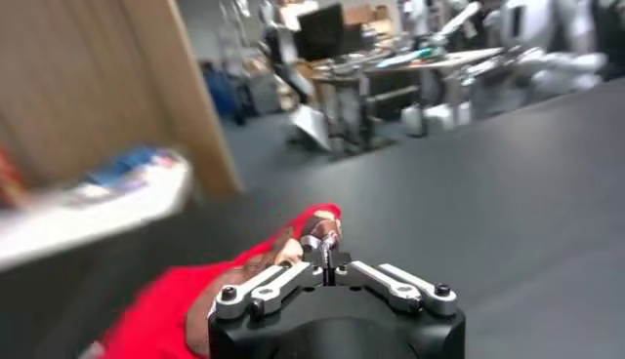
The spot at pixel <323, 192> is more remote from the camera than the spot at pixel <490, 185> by 103 millimetres.
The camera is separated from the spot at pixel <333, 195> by 543 millimetres.
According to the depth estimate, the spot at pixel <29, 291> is 486 millimetres from the camera.
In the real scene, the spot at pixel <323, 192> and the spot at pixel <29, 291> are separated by 480 millimetres, point to point.
